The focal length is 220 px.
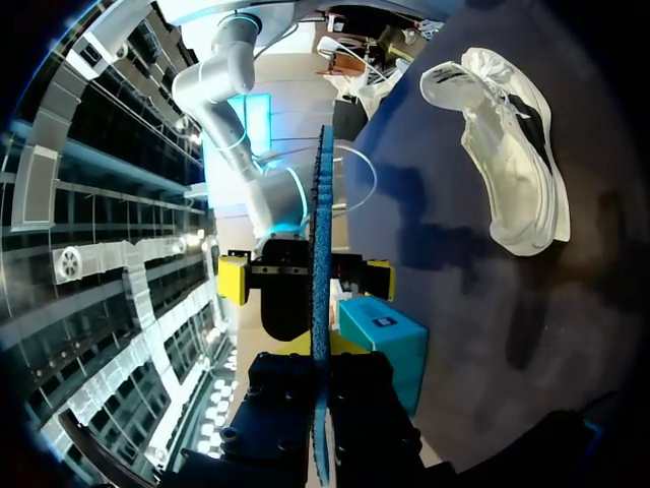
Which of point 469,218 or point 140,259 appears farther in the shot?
point 140,259

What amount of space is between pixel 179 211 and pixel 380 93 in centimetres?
645.1

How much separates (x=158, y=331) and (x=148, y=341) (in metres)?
0.459

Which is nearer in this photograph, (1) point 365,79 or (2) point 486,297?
(2) point 486,297

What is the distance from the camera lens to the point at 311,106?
1.925 meters

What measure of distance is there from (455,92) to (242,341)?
3001mm

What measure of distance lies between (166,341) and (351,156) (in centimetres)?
566.8

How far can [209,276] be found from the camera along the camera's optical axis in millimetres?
6449

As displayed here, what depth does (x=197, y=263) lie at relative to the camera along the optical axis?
620.2 centimetres

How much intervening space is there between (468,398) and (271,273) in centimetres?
42.8

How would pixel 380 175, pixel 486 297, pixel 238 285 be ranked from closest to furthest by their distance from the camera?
pixel 238 285 < pixel 486 297 < pixel 380 175

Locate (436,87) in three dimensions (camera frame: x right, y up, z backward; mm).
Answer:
(109, 155, -141)

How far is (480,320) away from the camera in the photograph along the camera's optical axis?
0.277m

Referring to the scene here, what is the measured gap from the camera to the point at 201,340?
18.123 feet

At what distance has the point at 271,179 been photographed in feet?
1.124

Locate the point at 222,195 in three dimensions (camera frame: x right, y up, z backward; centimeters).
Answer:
(-92.9, 49.6, -180.3)

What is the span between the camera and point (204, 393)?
4.396 meters

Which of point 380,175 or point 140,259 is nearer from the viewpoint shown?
point 380,175

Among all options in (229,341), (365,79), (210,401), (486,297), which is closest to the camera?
(486,297)

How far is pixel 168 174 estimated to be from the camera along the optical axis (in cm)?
448.1

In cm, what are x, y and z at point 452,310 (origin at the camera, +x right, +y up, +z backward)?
(25.4, -12.1, -35.6)

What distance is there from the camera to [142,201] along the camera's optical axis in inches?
150.30

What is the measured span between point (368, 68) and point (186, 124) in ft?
19.526
